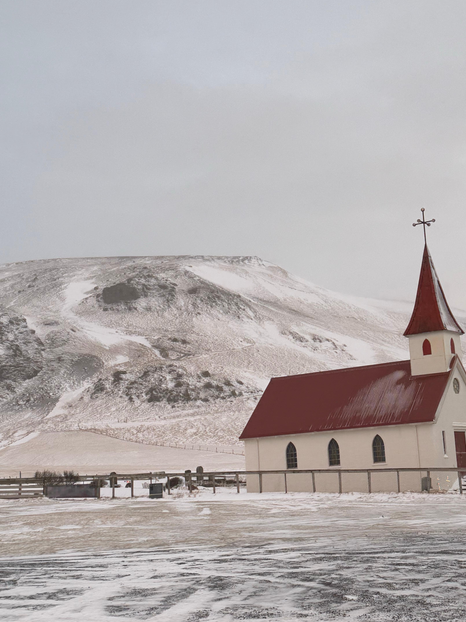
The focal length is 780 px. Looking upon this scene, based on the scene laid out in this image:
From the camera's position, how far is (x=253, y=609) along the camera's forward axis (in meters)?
9.53

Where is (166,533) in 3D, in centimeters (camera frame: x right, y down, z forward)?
(-173, 585, 2055)

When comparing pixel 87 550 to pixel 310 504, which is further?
pixel 310 504

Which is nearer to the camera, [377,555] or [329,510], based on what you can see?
[377,555]

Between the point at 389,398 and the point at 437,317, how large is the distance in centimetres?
562

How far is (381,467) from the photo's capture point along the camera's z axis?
42.4 meters

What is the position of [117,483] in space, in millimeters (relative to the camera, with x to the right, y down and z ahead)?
(-9601, 14433, 65307)

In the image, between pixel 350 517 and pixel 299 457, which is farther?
pixel 299 457

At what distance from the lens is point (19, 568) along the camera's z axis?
46.6 feet

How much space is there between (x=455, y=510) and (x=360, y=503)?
6483 mm

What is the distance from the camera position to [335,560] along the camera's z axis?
13670 millimetres

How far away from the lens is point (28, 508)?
34.7 meters

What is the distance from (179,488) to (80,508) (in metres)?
15.0

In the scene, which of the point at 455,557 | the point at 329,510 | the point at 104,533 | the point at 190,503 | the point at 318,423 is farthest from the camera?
the point at 318,423

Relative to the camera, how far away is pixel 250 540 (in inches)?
704

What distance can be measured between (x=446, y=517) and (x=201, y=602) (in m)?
14.2

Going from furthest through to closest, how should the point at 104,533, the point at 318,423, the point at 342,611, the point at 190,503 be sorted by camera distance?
the point at 318,423 → the point at 190,503 → the point at 104,533 → the point at 342,611

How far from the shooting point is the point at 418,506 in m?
28.6

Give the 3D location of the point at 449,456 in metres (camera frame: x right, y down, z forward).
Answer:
(11.86, 7.96, 42.16)

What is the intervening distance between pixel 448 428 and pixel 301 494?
30.7 ft

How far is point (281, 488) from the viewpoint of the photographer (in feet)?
149

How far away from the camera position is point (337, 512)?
1050 inches

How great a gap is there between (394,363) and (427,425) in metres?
7.67
